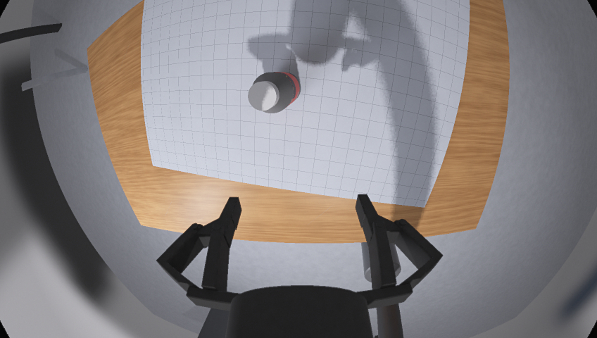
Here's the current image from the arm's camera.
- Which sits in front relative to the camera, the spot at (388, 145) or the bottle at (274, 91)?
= bottle at (274, 91)
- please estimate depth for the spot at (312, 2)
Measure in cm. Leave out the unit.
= 23.0
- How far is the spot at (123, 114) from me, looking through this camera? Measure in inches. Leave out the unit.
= 14.1
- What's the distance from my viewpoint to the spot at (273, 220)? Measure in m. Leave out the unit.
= 0.414
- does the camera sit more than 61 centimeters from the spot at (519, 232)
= Yes
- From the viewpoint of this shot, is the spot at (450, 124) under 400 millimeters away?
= Yes
